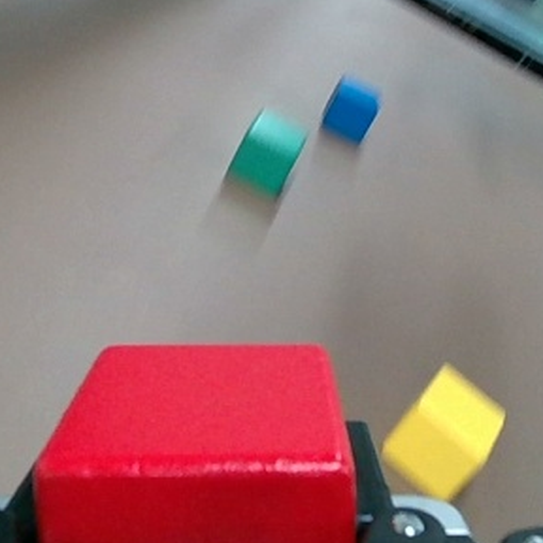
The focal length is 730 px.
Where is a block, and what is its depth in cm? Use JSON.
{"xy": [195, 476], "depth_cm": 10.7}
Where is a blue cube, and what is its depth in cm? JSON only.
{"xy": [353, 108], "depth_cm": 81.7}
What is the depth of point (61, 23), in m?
0.773
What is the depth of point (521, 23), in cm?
210.3
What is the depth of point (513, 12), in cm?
217.3
